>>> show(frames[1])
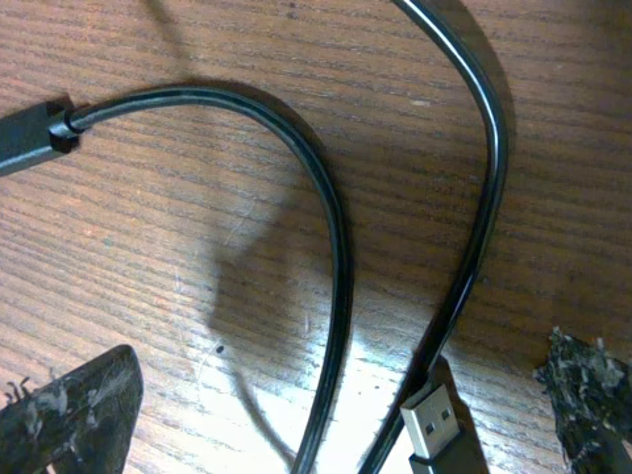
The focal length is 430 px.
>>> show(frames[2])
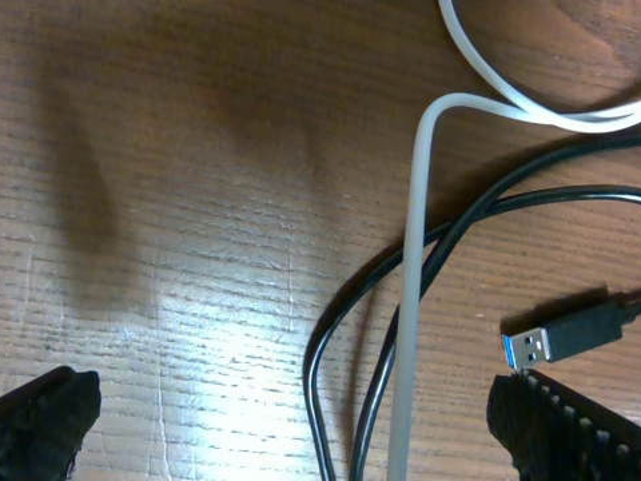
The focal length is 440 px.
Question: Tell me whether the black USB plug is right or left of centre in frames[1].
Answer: Left.

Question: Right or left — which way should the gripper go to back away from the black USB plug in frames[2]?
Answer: Left.

